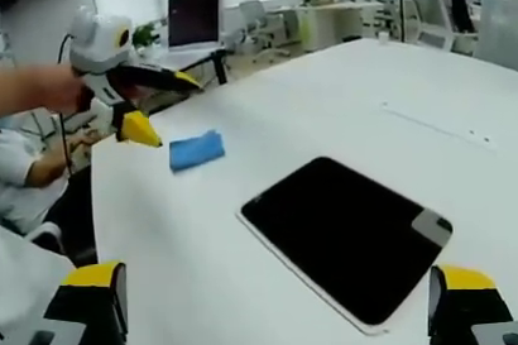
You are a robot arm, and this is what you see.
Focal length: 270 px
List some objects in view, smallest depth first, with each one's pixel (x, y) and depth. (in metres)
1. black tablet: [358, 243]; 0.258 m
2. blue cloth: [207, 147]; 0.483 m
3. green potted plant: [144, 36]; 2.471 m
4. white office chair: [269, 30]; 4.214 m

